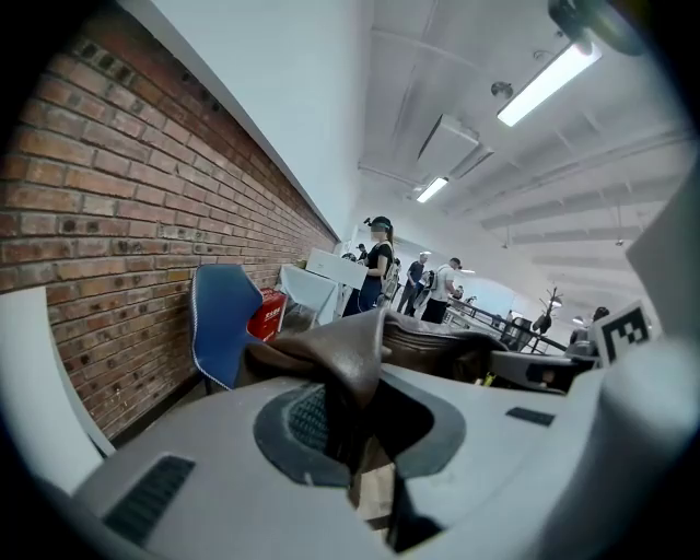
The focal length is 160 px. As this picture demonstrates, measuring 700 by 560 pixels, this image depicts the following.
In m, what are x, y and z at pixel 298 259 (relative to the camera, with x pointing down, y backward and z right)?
(-0.271, -2.034, -0.687)

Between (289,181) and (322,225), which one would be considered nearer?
(289,181)

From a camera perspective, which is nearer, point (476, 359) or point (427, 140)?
point (476, 359)

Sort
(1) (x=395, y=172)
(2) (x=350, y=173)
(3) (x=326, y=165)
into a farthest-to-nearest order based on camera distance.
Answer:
1. (1) (x=395, y=172)
2. (2) (x=350, y=173)
3. (3) (x=326, y=165)

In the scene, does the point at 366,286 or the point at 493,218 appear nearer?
the point at 366,286

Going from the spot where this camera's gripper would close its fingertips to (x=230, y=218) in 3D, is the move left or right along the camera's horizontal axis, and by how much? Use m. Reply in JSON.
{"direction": "left", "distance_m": 0.661}

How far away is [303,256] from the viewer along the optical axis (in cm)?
219.6

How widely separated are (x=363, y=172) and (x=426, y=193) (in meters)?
1.378

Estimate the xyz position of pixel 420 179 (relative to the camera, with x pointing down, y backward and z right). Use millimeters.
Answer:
(-2111, -2975, 1429)

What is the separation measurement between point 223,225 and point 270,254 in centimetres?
61.7

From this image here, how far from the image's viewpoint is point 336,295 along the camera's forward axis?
161.0cm

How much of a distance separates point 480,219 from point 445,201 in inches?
45.59

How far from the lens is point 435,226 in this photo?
423.3 centimetres

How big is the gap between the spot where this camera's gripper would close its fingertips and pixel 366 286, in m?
1.577

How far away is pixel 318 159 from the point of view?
3.881 feet

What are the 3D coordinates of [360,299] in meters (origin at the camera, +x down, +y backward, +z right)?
(0.190, -1.702, 0.088)

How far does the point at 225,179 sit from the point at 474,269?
18.969 feet

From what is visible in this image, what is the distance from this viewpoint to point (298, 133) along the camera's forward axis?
769 mm

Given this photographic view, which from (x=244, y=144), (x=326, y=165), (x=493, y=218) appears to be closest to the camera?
(x=244, y=144)

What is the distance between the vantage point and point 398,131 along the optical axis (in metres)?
1.996

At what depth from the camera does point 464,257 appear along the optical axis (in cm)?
435.6

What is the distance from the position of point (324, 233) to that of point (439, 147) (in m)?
2.238

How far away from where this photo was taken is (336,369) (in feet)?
0.268

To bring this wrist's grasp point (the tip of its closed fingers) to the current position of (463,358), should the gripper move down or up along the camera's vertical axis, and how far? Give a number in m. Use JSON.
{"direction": "down", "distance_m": 0.034}

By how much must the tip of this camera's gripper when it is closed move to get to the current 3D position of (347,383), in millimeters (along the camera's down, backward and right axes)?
(0, 32, -10)

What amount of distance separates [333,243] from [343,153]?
241.4cm

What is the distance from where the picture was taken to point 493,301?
174.67 inches
